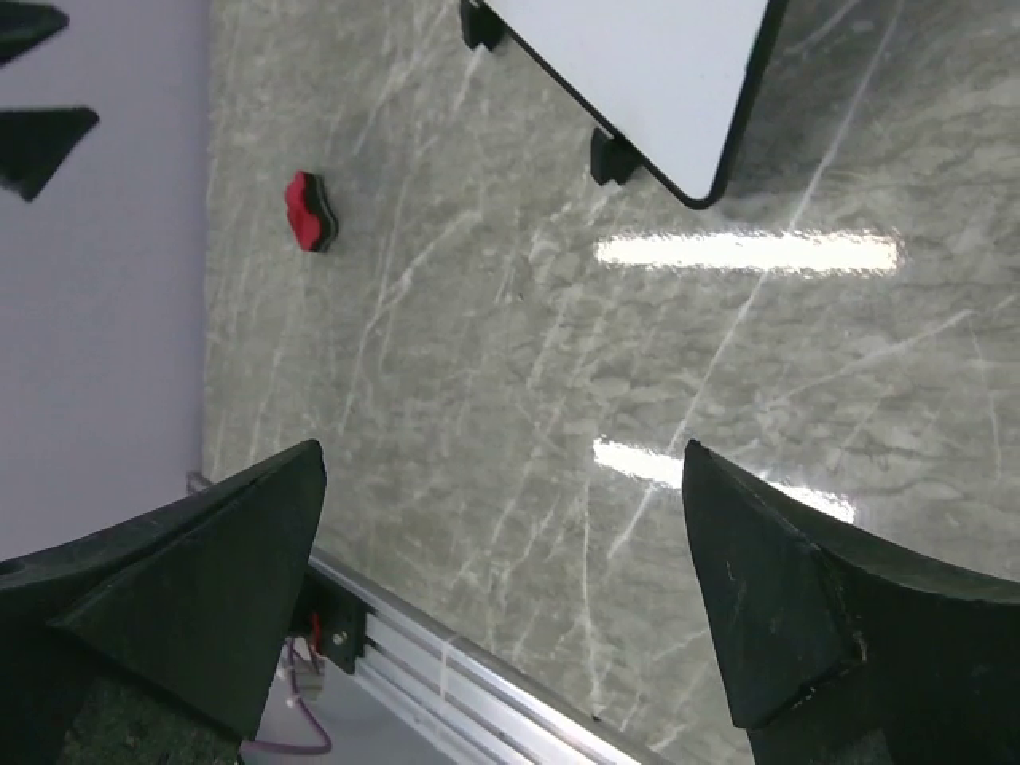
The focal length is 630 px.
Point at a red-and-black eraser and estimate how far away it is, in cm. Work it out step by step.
Location: (309, 214)
Edge pixels: (296, 173), (323, 250)
Span in the image = √((323 - 296)² + (250 - 173)²) = 82 px
Actual span ≈ 7.3 cm
Distance = focal length · actual span / span in the image = 630 · 7.3 / 82 = 56.1 cm
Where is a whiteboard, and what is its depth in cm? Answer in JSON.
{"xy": [657, 67], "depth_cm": 27.9}
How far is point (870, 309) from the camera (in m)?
0.277
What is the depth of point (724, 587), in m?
0.116
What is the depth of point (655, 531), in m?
0.355
